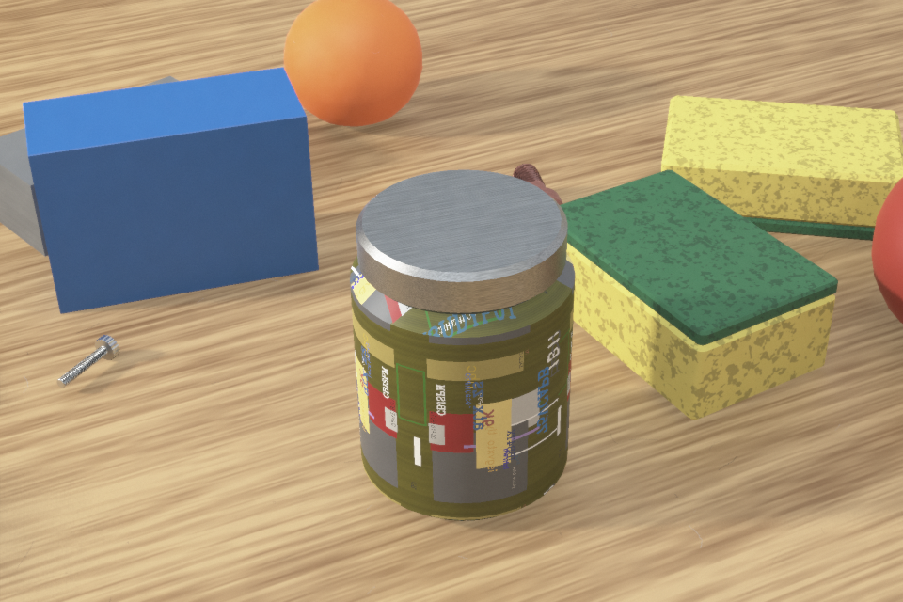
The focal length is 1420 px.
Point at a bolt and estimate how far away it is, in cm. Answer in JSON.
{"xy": [102, 351], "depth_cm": 54.5}
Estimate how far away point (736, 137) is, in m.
0.63
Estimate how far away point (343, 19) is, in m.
0.67
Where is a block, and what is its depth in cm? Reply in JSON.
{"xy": [172, 187], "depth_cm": 56.0}
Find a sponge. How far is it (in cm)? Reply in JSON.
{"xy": [788, 162], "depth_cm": 60.8}
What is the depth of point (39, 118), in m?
0.56
